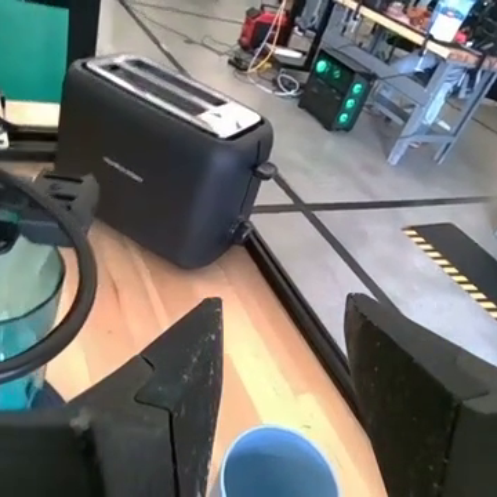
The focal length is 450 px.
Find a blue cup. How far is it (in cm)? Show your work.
Pixel: (276, 467)
Edge pixels: (222, 461), (327, 461)
Size in pixels = 327 − 222 = 105 px
True size ≈ 6.9 cm
Depth = focal length × true size / size in pixels = 450 × 6.9 / 105 = 29.6 cm
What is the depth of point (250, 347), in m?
0.48
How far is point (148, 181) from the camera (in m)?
0.49
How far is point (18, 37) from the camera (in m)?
1.58
